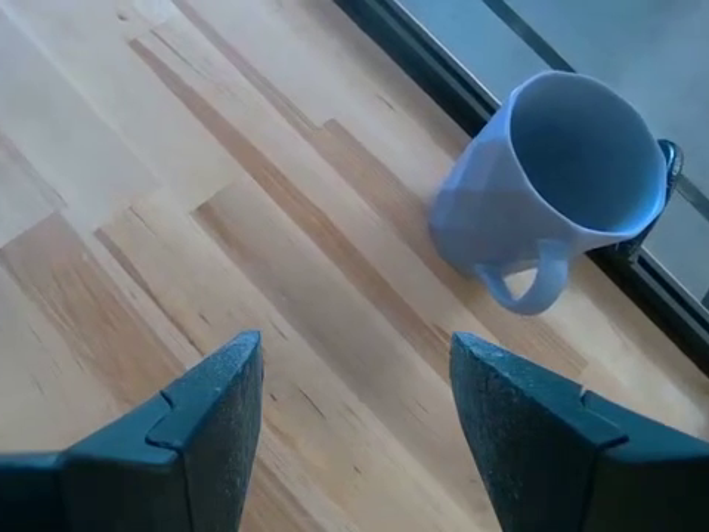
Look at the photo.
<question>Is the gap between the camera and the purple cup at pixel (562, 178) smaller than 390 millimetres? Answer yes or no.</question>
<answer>yes</answer>
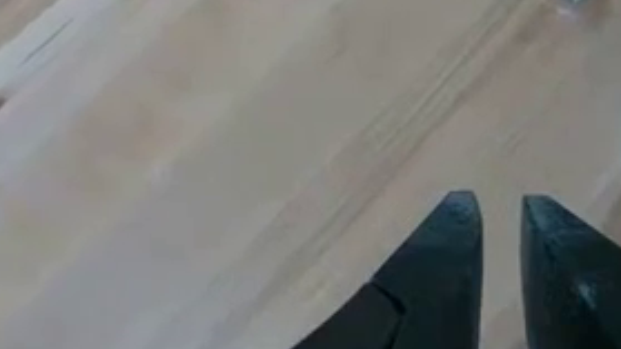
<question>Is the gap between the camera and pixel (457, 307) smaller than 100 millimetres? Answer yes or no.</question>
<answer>yes</answer>
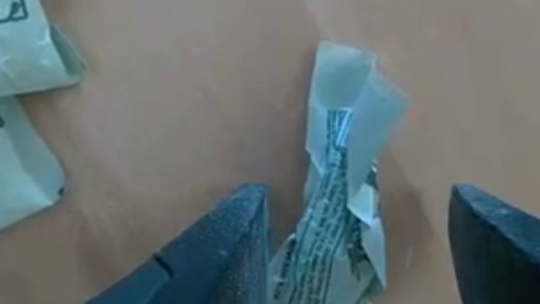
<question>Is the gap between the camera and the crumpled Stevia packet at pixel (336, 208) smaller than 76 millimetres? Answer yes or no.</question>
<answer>no</answer>
